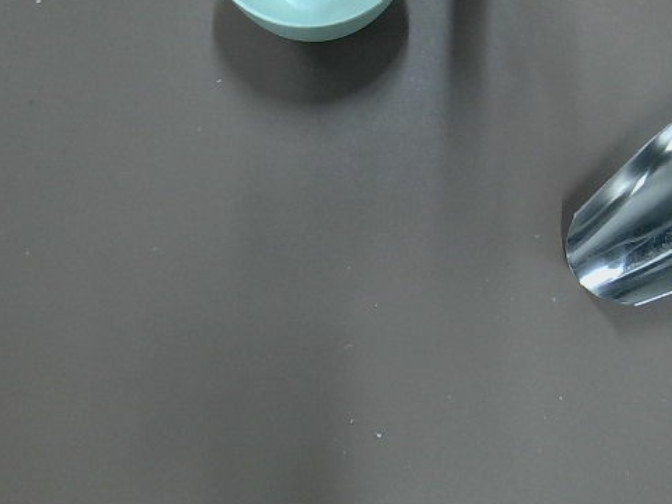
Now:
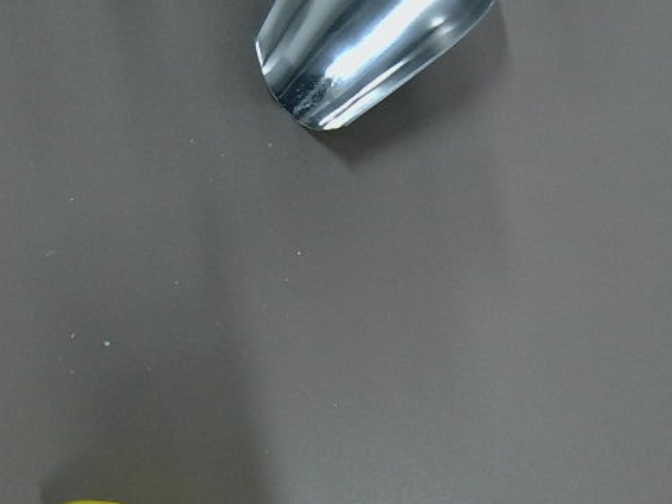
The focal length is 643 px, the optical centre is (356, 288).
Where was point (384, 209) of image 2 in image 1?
[640, 380]
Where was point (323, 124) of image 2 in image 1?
[612, 298]
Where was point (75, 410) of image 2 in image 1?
[338, 486]
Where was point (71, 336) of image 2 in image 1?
[350, 421]
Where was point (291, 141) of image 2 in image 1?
[572, 302]
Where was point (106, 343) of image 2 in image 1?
[379, 434]
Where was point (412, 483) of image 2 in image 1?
out of view
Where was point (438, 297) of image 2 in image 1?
out of view
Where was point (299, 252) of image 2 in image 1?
[560, 399]
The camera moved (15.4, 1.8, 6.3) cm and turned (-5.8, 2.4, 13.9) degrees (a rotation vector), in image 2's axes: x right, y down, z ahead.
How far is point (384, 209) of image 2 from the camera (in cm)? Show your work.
In image 1: (640, 380)
Lens distortion: small
Without the rotation = (640, 380) rotated by (5.8, -2.4, -13.9) degrees = (613, 248)
Parallax in x = 613 − 384 = 229 px
Pixels from centre = 613 − 356 = 257 px
Depth = (focal length × move right − pixels from centre × move ahead) / parallax = (643 × 15.4 − 257 × 6.3) / 229 = (9902.2 − 1619.1) / 229 = 8283.1 / 229 = 36.2 cm
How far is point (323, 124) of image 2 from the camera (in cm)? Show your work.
In image 1: (612, 298)
Lens distortion: small
Without the rotation = (612, 298) rotated by (5.8, -2.4, -13.9) degrees = (571, 175)
Parallax in x = 571 − 323 = 248 px
Pixels from centre = 571 − 356 = 215 px
Depth = (focal length × move right − pixels from centre × move ahead) / parallax = (643 × 15.4 − 215 × 6.3) / 248 = (9902.2 − 1354.5) / 248 = 8547.7 / 248 = 34.5 cm
